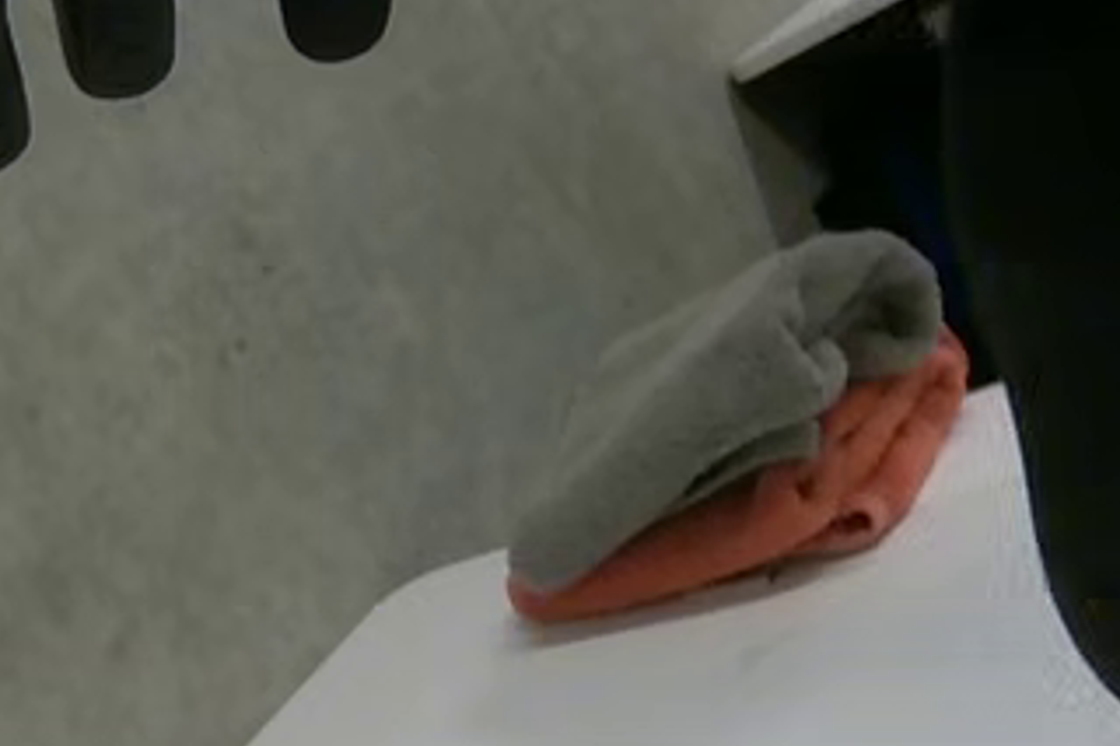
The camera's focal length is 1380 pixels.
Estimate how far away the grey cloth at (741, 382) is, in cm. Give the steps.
Actual size ≈ 21.4 cm
Edges: (539, 495), (933, 275)
Size in the image = √((933 − 539)² + (495 − 275)²) = 451 px
Distance = focal length × actual size ÷ size in the image = 1380 × 21.4 ÷ 451 = 65.5 cm
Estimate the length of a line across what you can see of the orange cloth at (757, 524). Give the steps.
Actual size ≈ 20.7 cm
Edges: (599, 615), (958, 410)
Size in the image = √((958 − 599)² + (615 − 410)²) = 413 px
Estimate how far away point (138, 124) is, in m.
0.957
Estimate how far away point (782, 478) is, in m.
0.623
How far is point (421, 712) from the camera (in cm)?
76.4
